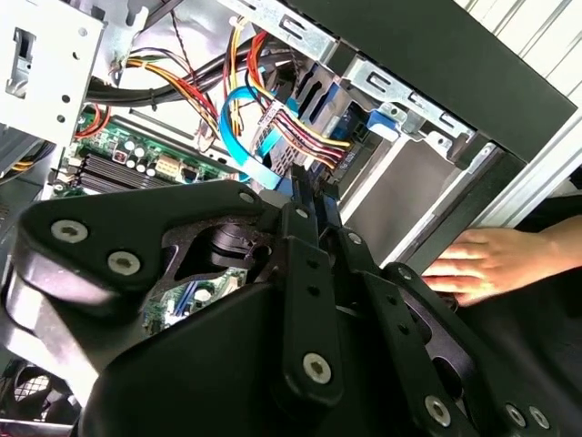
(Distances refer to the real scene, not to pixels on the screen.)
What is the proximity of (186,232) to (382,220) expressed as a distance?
225mm

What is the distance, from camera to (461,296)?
0.48m

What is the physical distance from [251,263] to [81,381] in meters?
0.06

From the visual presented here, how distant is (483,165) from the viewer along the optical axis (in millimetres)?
204

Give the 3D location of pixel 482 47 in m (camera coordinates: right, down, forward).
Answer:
(0.088, -0.077, 0.162)

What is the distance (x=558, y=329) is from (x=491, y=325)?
0.09 metres

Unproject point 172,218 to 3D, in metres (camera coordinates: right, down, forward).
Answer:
(-0.028, 0.000, 0.087)

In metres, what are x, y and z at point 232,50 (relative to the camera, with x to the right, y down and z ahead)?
(-0.038, -0.111, 0.240)

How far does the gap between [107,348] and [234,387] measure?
2.4cm

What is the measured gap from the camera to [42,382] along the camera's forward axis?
0.34 m

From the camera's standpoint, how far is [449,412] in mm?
68

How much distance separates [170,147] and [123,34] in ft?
0.37

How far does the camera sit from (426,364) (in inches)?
3.05

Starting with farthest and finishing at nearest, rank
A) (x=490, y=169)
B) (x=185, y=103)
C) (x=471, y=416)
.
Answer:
(x=185, y=103) → (x=490, y=169) → (x=471, y=416)

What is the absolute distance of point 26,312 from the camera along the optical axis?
70 mm

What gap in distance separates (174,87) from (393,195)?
187 mm

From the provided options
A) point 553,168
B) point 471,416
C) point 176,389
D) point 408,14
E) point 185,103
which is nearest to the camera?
point 176,389

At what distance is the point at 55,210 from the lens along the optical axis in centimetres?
7.2

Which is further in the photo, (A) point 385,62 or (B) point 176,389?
(A) point 385,62

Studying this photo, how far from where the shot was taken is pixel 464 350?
94mm

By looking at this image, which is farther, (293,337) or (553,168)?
(553,168)

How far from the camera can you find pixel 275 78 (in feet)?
0.95

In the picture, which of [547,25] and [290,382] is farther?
[547,25]
